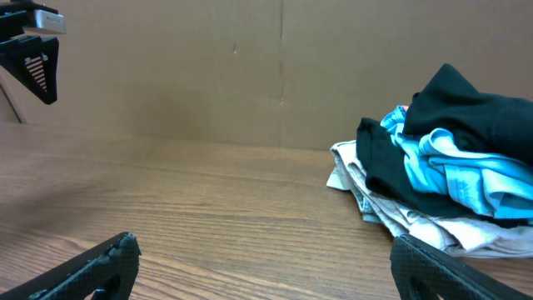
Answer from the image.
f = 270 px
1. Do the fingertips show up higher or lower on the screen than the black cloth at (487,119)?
Lower
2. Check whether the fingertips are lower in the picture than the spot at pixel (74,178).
Yes
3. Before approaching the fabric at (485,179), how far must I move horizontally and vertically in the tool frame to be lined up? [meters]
Right 0.234 m / down 0.076 m
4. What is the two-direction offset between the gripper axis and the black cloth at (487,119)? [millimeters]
Right 246 mm / down 22 mm
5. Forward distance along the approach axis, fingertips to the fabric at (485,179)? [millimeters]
Roughly 174 mm
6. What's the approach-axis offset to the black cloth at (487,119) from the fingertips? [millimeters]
Roughly 213 mm
